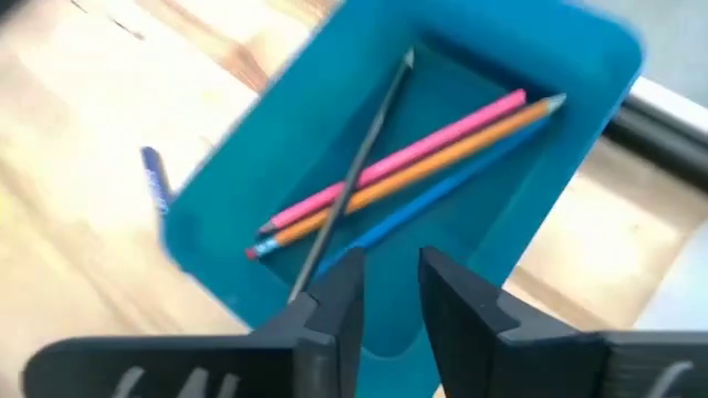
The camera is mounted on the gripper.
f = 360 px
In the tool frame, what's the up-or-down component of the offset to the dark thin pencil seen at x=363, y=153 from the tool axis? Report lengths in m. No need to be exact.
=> 0.01m up
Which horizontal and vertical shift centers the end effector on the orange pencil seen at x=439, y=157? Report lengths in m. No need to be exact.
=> 0.03m right and 0.01m up
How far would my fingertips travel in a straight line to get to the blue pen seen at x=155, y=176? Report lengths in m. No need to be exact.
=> about 0.18m
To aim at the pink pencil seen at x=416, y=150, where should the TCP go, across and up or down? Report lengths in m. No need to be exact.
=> 0.02m right and 0.01m up
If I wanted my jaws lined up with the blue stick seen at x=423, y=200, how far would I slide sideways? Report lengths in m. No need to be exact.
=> 0.02m right
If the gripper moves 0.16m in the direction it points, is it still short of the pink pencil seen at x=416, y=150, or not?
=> no
